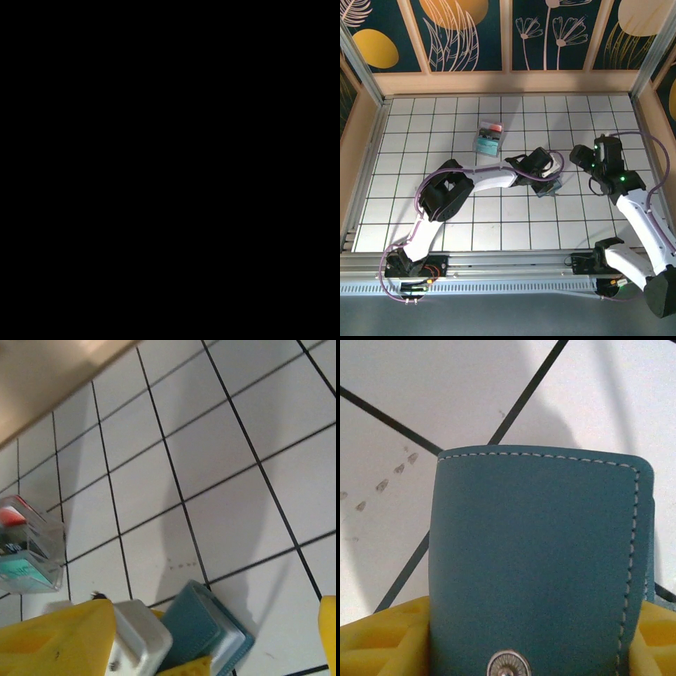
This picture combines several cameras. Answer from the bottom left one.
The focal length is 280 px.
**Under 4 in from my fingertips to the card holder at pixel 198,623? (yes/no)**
no

